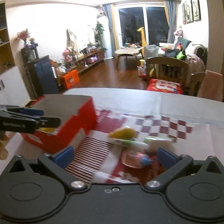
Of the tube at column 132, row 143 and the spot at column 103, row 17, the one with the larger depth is the spot at column 103, row 17.
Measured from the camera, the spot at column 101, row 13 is 372.3cm away.
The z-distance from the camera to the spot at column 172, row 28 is 342.2cm.
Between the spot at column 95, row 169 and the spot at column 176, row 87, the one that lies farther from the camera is the spot at column 176, row 87.
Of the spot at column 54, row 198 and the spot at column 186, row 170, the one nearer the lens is the spot at column 54, row 198.
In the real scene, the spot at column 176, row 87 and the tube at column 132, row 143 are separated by 96.7cm, point to point.
